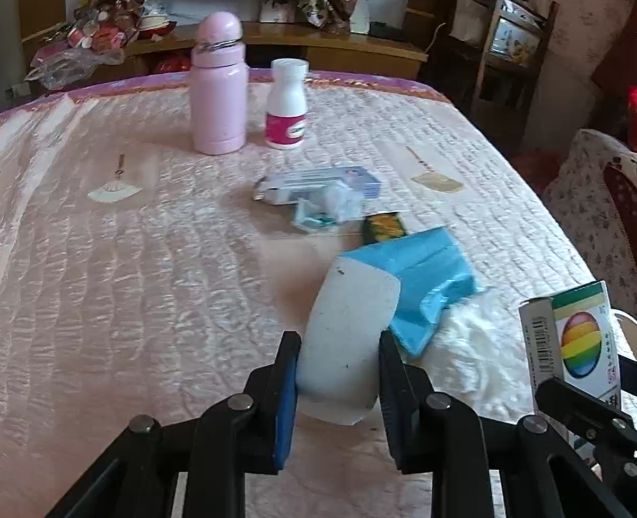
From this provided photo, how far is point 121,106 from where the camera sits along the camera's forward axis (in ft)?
1.490

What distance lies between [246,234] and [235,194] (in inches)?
2.33

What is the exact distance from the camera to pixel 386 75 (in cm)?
127.7

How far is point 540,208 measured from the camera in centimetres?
38.6

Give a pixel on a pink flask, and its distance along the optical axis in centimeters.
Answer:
(219,89), 30.4 centimeters

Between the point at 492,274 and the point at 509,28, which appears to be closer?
the point at 492,274

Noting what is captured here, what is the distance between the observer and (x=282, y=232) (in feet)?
0.957

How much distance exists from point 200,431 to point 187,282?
19.6 cm

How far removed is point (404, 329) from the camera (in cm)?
21.2

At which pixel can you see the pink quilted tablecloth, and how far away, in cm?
(68, 265), 23.7 cm

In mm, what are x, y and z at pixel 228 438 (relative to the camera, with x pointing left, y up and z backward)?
(21, -41, -65)

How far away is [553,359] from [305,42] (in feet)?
4.607

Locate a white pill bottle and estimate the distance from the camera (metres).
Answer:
(288,105), 0.346 metres

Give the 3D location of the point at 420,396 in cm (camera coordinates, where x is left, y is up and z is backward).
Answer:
(-2.8, -3.8, -8.1)

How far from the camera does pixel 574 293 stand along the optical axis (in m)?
0.125

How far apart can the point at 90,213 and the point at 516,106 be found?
170.8cm

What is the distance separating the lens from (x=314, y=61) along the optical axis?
1.200 metres

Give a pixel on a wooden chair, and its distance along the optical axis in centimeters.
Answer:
(509,48), 104.8 centimeters

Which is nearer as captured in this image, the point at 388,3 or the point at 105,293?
the point at 105,293

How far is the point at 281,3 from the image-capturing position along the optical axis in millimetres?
1186

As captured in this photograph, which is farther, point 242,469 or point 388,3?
point 388,3
